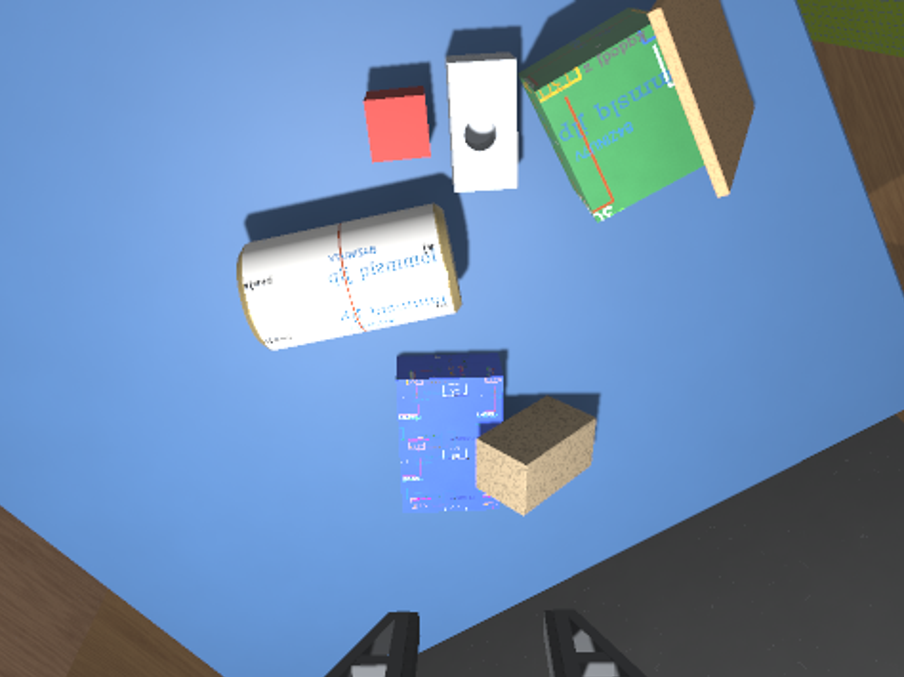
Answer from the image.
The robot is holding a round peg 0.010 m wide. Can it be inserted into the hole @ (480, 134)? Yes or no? yes
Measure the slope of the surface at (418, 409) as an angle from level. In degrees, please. 0 degrees
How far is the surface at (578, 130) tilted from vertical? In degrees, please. 90 degrees
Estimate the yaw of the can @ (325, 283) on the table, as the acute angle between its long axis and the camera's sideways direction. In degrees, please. 12 degrees
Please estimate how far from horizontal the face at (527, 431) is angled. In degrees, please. 90 degrees
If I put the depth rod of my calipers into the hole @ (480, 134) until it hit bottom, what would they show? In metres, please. 0.019 m
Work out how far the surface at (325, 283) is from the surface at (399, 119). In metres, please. 0.098 m
